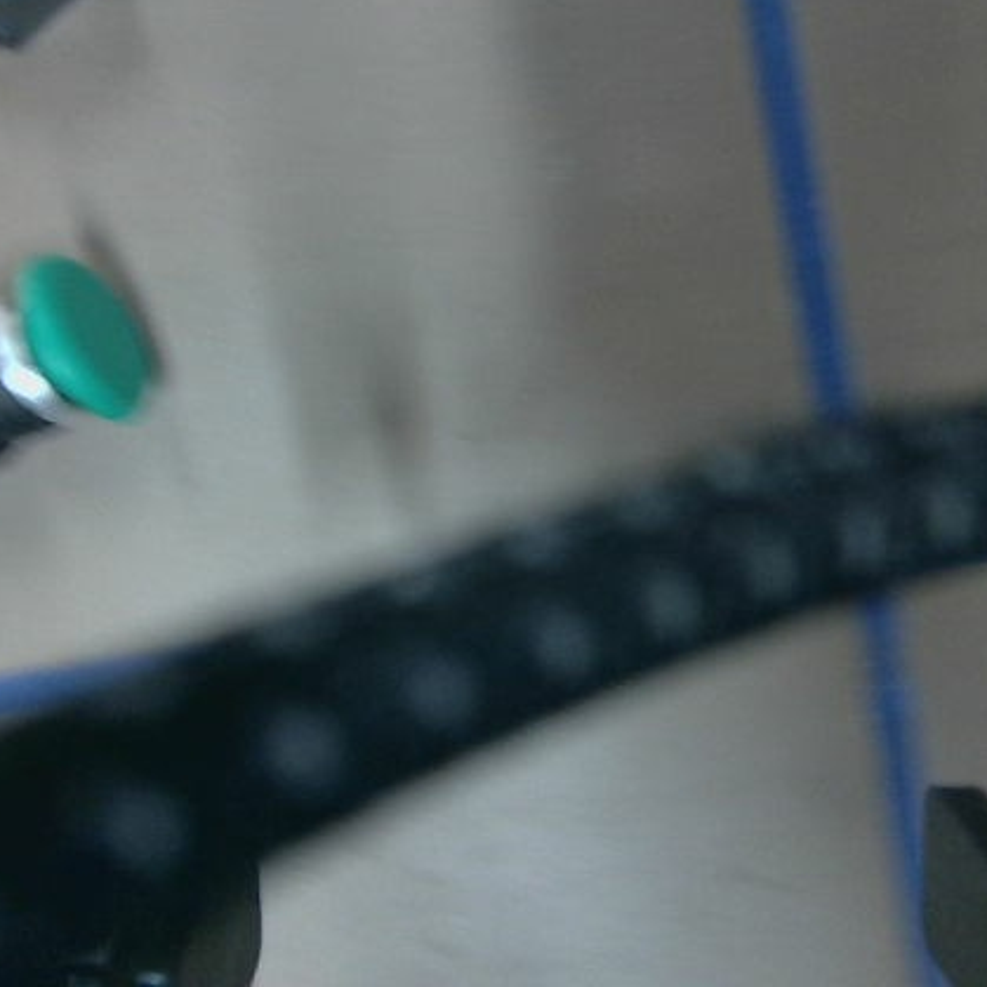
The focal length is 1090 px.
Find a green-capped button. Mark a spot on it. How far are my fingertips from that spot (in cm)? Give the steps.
Where the fingertips would meet: at (581, 817), depth ≈ 16.0 cm
Green-capped button: at (83, 338), depth ≈ 23.4 cm
Ahead = object depth - fingertip depth = 23.4 - 16.0 = 7.4 cm
Right of the fingertips ≈ -10.1 cm
Down from the fingertips ≈ -7.6 cm
Distance = sqrt(ahead^2 + right^2 + down^2) = sqrt(7.4^2 + (-10.1)^2 + (-7.6)^2) = 14.6 cm
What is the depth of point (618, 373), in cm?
25.6
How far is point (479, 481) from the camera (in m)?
0.260
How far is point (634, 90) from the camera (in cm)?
24.7
